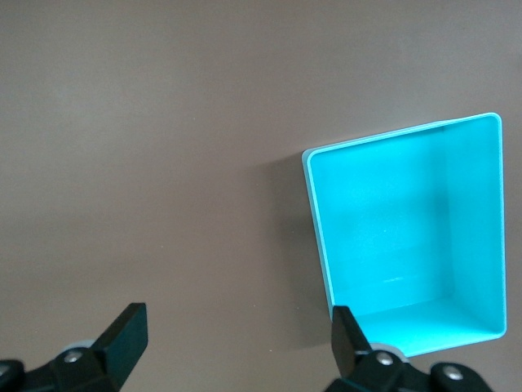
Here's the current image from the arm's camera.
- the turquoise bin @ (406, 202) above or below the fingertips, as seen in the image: above
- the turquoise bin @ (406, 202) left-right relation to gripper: right
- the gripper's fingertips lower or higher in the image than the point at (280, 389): higher
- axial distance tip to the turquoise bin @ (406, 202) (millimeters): 342
